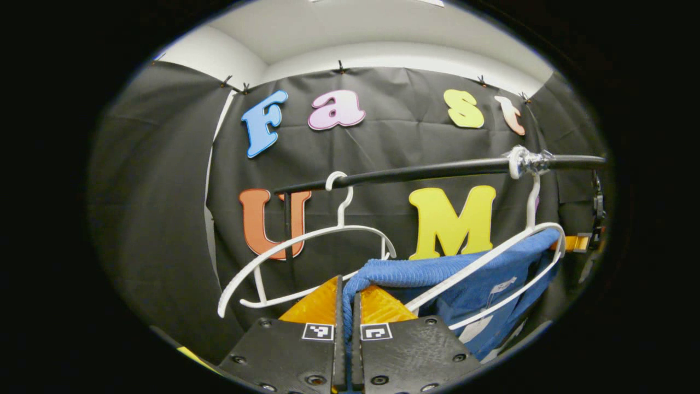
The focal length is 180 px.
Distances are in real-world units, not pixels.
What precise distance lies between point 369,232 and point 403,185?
0.19 metres

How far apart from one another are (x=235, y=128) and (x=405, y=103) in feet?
2.41

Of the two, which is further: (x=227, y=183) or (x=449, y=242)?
(x=227, y=183)

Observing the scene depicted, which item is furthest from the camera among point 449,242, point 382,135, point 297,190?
point 382,135

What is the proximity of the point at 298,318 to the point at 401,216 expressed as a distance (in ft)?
1.55

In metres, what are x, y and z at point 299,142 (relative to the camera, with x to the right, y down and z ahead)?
(-0.177, -0.238, 0.579)

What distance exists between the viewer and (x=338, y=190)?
1.787 ft

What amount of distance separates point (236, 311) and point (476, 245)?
1.10 meters

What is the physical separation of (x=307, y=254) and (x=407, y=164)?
0.46 meters

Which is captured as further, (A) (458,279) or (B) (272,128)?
(B) (272,128)

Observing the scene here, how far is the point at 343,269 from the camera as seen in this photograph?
1.712ft

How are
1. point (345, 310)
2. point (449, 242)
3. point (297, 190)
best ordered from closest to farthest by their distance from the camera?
point (345, 310) → point (297, 190) → point (449, 242)

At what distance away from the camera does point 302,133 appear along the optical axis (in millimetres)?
579

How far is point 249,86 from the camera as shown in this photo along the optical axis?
649mm

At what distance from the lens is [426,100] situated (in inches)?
20.91

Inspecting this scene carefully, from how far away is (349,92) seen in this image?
1.878 feet

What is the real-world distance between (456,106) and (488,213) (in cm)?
48.3

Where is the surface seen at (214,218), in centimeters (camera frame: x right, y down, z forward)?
(-57.4, 8.5, 58.3)

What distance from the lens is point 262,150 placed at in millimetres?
592

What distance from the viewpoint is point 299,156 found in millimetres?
577

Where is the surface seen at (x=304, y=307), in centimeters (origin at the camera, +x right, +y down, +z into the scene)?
(-2.7, 7.4, 8.6)

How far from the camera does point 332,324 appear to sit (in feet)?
0.21

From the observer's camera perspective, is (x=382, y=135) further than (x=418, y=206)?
Yes
